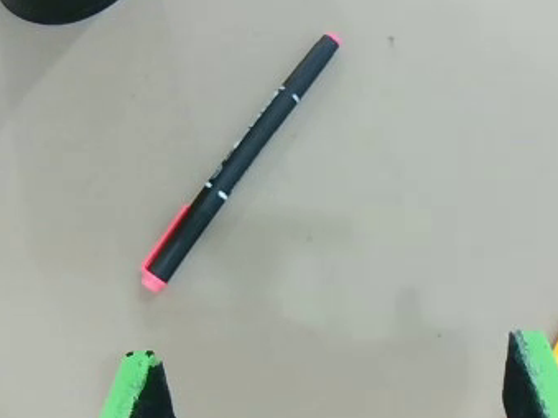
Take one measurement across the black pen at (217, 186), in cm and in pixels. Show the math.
True size ≈ 13.0 cm
Endpoints: (145, 286), (328, 34)
Apparent size = sqrt((328 - 145)^2 + (286 - 34)^2) = 311 px
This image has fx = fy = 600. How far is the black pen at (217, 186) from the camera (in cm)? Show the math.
Depth = focal length * true size / apparent size = 600 * 13.0 / 311 = 25.1 cm
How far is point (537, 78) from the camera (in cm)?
27.0
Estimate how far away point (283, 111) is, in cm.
24.6
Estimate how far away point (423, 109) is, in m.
0.260
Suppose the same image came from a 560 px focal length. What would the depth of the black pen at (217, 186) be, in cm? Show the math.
Depth = focal length * true size / apparent size = 560 * 13.0 / 311 = 23.4 cm
